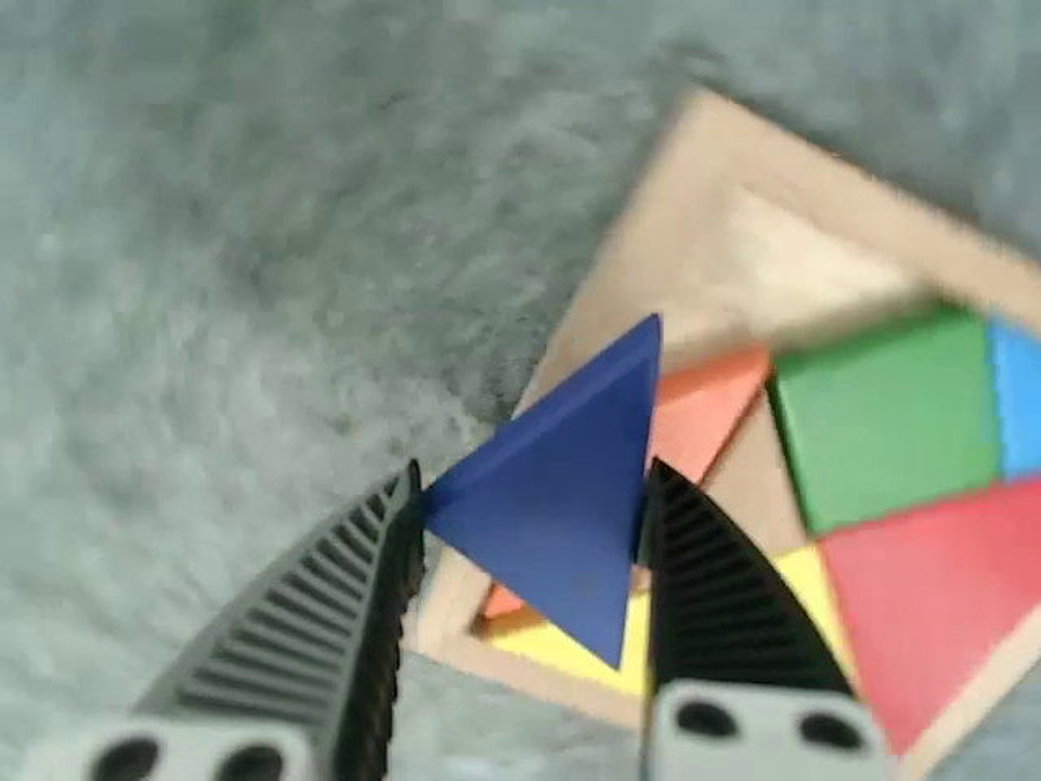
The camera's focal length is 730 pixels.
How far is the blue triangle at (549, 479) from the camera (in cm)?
11.6
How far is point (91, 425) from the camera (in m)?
0.145
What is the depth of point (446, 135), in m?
0.123
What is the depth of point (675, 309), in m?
0.133
